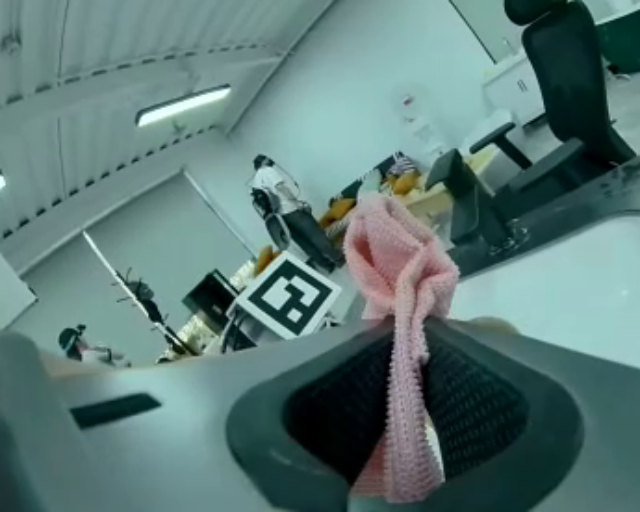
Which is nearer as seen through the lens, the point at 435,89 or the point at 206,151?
the point at 435,89

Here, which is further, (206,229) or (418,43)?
(206,229)

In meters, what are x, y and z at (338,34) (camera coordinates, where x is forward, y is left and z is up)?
(2.751, -0.055, 2.636)

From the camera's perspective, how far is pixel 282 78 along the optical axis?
3.48 meters

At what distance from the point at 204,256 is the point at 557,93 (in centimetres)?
441.7

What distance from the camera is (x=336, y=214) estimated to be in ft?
13.43

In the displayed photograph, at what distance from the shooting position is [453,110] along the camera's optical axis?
2.65m

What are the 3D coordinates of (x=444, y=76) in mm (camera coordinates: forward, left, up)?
(2480, -1312, 1996)

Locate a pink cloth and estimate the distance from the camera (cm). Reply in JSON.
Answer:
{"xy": [399, 262], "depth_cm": 11.4}

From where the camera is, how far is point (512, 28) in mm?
1835

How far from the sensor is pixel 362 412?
90 mm

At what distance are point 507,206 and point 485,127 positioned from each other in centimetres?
163.4

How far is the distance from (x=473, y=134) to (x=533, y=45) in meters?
1.78

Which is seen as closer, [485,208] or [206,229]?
[485,208]

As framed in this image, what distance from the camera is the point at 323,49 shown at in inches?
116.28

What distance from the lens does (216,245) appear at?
4.36 meters

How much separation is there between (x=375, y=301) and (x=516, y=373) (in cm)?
6.5

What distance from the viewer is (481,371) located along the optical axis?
0.07 metres
